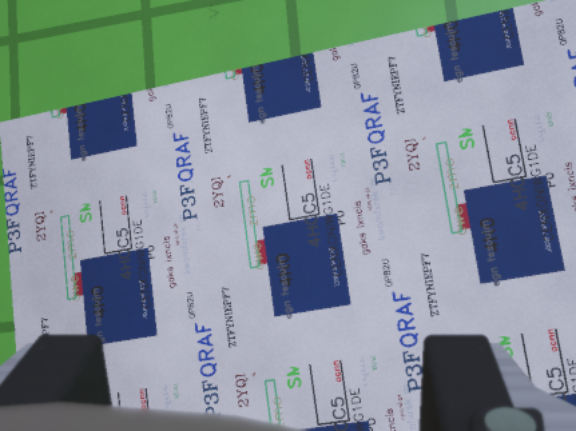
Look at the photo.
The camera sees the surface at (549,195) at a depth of 0.223 metres.
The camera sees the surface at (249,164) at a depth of 0.253 metres.
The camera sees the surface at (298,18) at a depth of 0.258 metres.
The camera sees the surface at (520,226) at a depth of 0.224 metres.
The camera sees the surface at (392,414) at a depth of 0.225 metres.
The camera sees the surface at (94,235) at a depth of 0.264 metres.
